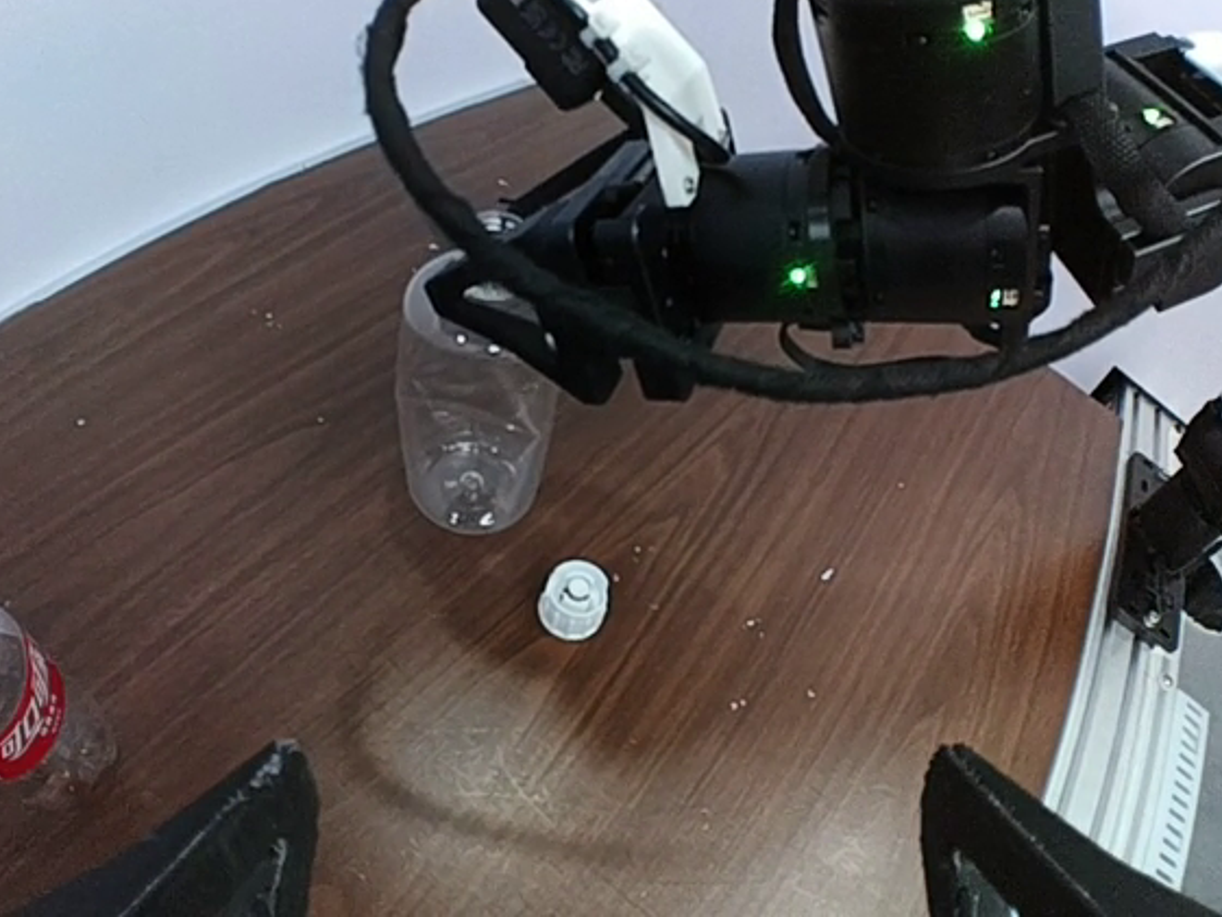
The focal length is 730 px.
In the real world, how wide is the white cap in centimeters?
Roughly 3.1 cm.
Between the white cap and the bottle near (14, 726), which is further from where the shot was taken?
The white cap.
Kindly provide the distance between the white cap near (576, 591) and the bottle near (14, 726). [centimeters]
Roughly 24.7 cm.
